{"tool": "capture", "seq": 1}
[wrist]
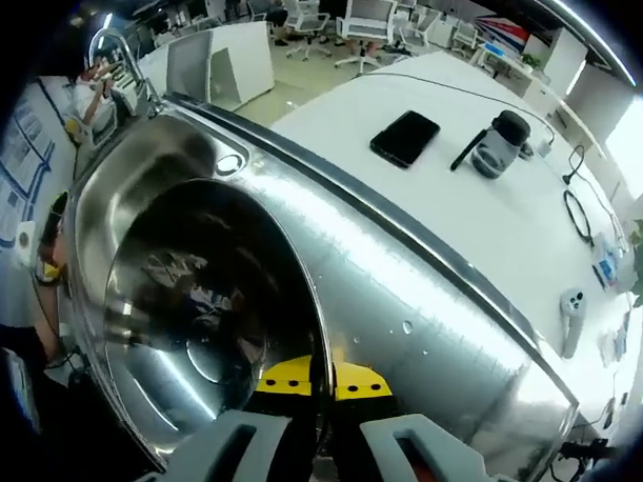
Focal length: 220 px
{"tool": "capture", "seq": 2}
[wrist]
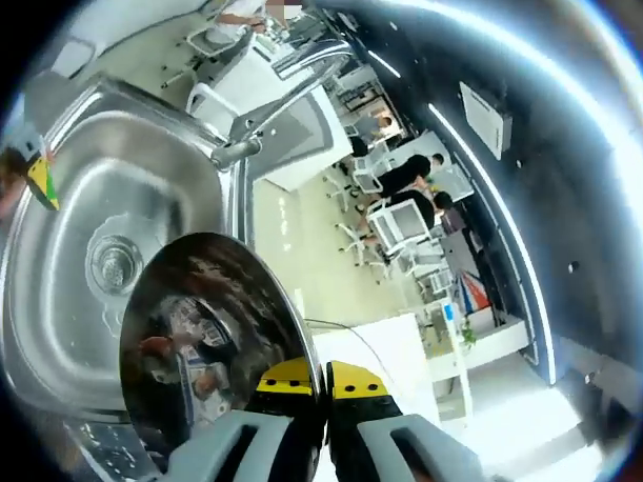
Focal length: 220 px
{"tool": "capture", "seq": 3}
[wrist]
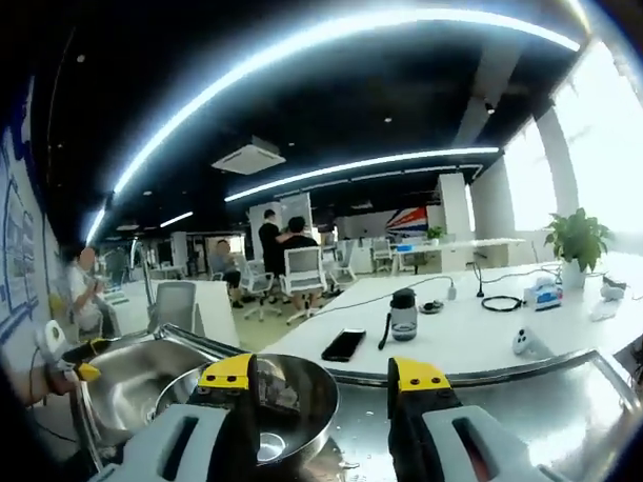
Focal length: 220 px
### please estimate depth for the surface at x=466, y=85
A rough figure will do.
1771 mm

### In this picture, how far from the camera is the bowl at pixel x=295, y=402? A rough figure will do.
206 mm

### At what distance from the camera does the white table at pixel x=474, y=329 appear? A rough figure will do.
470 mm

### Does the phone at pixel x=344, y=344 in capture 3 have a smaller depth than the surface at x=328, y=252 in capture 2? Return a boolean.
true

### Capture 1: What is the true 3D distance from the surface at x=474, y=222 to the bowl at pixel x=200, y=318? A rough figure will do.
365 mm

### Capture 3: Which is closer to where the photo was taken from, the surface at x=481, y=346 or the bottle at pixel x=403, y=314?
the surface at x=481, y=346

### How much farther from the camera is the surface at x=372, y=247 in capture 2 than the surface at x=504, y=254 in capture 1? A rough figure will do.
3064 mm

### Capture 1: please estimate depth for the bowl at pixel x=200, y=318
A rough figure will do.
161 mm

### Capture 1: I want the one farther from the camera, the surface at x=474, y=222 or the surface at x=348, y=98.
the surface at x=348, y=98

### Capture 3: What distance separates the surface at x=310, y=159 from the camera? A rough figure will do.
3787 mm

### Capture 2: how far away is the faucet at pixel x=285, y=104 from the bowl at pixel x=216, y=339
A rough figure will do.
352 mm

